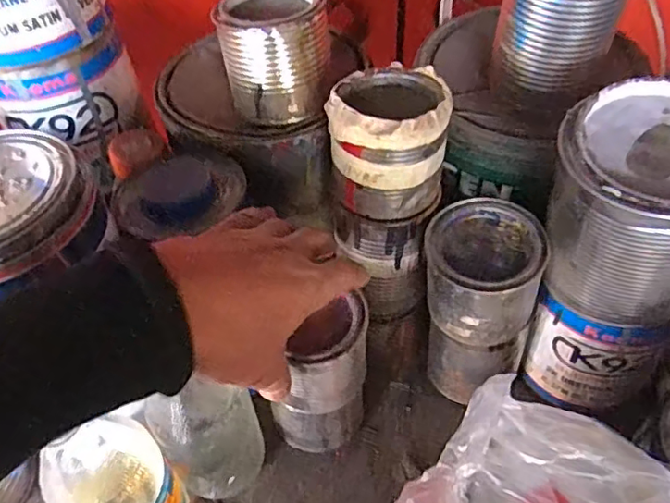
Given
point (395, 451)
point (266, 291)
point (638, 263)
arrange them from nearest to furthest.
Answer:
point (266, 291) → point (638, 263) → point (395, 451)

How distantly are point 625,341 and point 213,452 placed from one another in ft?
0.911

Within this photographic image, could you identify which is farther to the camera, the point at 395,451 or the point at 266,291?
the point at 395,451

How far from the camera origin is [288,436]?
46.2cm

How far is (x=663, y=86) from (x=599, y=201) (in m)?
0.085

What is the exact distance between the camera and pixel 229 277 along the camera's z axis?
259mm

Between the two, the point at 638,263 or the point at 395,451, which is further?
the point at 395,451

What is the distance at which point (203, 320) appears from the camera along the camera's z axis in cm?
24.1

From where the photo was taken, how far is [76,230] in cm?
29.3

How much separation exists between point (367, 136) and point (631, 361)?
0.242 m

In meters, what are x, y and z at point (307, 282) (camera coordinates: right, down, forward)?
(-0.014, 0.016, 0.300)

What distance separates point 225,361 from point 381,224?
162mm

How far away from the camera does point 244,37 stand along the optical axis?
37.7 centimetres

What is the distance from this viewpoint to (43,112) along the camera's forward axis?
40.1cm

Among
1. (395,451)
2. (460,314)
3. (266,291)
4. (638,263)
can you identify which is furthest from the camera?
(395,451)

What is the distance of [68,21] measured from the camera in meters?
0.368

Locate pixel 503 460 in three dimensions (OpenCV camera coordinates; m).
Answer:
(0.090, 0.112, 0.311)

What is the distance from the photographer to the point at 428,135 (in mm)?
335

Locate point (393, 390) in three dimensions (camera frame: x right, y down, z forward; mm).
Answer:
(49, 116, 485)

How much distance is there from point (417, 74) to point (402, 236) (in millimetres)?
104

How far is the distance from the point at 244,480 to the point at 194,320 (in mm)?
230

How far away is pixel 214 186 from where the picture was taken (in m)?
0.363
